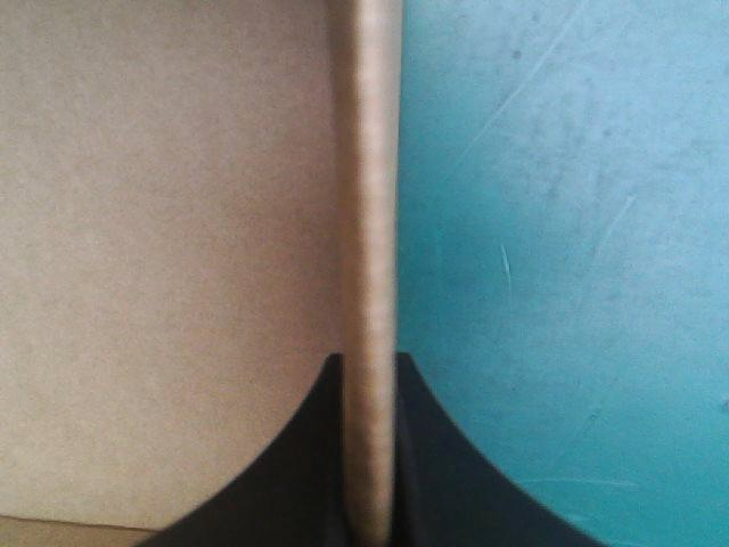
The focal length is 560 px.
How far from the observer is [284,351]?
0.557 feet

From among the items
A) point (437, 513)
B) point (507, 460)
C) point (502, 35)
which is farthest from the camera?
point (507, 460)

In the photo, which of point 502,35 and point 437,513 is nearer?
point 437,513

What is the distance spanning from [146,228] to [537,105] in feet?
0.37

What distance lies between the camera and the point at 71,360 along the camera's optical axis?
0.586ft

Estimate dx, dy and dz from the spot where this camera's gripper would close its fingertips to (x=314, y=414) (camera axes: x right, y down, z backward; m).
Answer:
(-0.009, -0.005, 0.031)

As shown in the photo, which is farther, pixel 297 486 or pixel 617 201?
pixel 617 201

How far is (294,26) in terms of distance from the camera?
14.5 cm

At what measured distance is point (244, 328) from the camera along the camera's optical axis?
0.555 ft

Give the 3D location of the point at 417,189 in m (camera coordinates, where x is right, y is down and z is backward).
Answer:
(0.015, -0.016, -0.153)

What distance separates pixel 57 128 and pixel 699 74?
0.552ft

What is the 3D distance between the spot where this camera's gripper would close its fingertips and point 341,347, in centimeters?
4.5

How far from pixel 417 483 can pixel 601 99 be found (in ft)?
0.36

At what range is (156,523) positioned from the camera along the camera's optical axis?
19.2cm

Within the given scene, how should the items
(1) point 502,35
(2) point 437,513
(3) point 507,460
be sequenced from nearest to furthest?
(2) point 437,513
(1) point 502,35
(3) point 507,460

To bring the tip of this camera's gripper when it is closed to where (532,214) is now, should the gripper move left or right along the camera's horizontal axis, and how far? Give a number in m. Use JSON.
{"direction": "right", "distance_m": 0.044}

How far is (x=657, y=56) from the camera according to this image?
138 mm

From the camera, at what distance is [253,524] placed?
0.06 m

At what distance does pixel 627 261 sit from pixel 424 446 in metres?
0.10

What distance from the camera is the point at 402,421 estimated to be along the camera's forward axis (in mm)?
90

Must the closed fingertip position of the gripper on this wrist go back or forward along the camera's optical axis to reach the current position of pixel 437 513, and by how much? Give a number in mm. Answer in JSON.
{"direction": "back", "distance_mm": 57}

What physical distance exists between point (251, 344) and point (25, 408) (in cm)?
8.1

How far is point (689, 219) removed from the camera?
0.483ft

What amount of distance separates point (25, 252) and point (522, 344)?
0.15 meters

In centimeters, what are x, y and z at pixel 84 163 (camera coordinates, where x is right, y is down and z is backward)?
(-7.9, -2.4, -16.0)

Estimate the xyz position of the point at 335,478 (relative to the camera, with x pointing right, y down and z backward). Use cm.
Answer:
(-0.4, 3.0, -7.4)

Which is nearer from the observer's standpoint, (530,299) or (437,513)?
(437,513)
